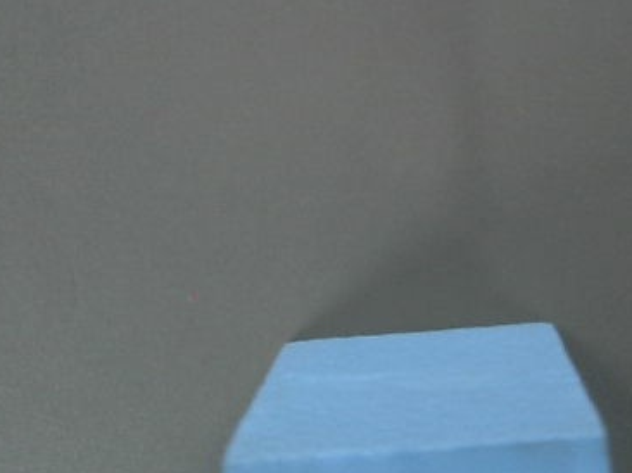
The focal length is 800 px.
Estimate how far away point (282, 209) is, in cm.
17.9
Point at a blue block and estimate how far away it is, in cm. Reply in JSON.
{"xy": [429, 460], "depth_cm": 11.8}
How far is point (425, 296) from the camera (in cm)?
17.9
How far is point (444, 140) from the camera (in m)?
0.175
